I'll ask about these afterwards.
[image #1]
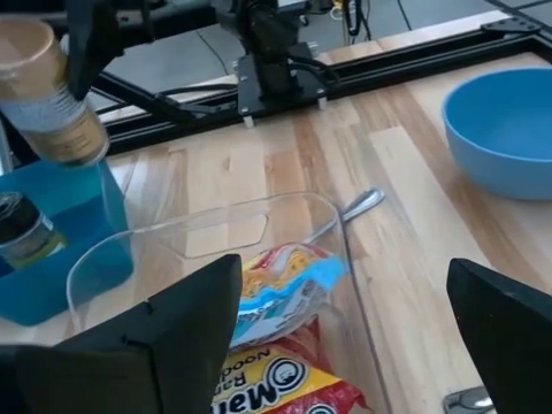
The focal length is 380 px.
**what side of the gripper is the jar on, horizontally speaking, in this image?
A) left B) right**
A

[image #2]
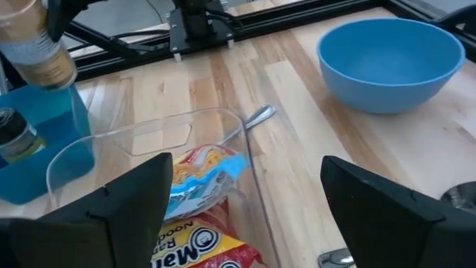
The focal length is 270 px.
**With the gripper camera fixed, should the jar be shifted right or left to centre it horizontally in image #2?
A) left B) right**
B

